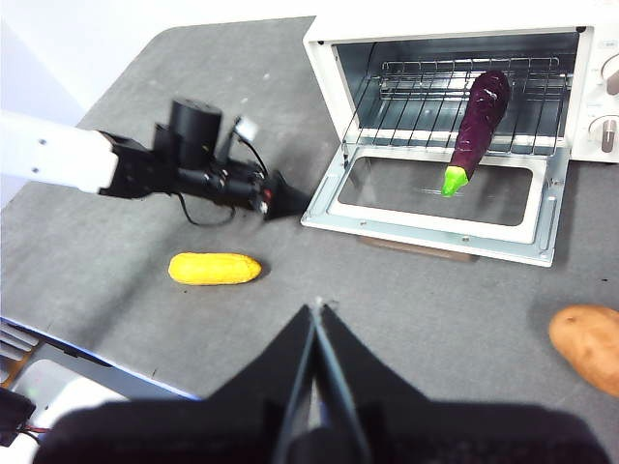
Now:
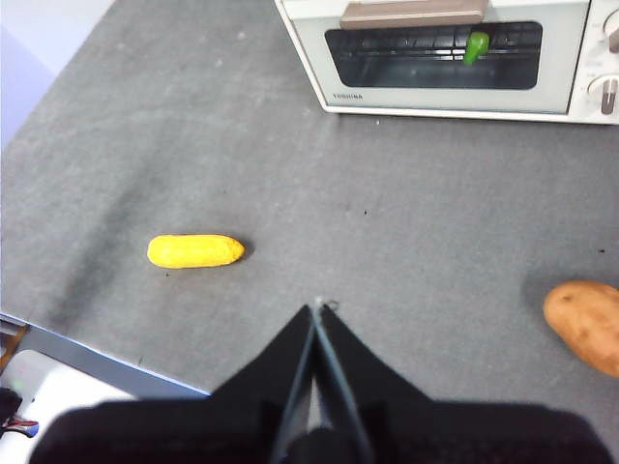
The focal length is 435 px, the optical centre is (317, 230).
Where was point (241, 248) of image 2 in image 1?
[258, 268]
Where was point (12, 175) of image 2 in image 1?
[41, 195]
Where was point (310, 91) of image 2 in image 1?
[329, 127]
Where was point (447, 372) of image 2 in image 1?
[455, 391]
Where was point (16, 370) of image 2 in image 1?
[32, 378]
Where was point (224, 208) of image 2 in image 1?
[243, 231]
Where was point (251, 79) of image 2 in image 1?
[274, 115]
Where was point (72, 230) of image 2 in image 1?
[95, 247]
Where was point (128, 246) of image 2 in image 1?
[149, 264]
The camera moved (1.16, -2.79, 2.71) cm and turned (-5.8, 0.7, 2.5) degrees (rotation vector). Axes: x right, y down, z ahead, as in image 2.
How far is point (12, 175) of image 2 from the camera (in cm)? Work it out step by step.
In image 1: (41, 195)
Lens distortion: small
Without the rotation = (41, 195) rotated by (5.8, -0.7, -2.5) degrees = (28, 162)
Parallax in x = 28 - 12 = 16 px
Pixels from centre = 28 - 317 = -289 px
Depth = (focal length * move right - pixels from centre * move ahead) / parallax = (435 * 1.16 - (-289) * 2.71) / 16 = (504.6 - (-783.19)) / 16 = 1287.79 / 16 = 80.5 cm
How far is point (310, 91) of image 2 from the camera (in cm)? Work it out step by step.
In image 1: (329, 127)
Lens distortion: small
Without the rotation = (329, 127) rotated by (5.8, -0.7, -2.5) degrees = (318, 79)
Parallax in y = 79 - 91 = -12 px
Pixels from centre = 79 - 230 = -151 px
Depth = (focal length * move down - pixels from centre * move ahead) / parallax = (435 * (-2.79) - (-151) * 2.71) / (-12) = (-1213.65 - (-409.21)) / (-12) = -804.44 / (-12) = 67.0 cm
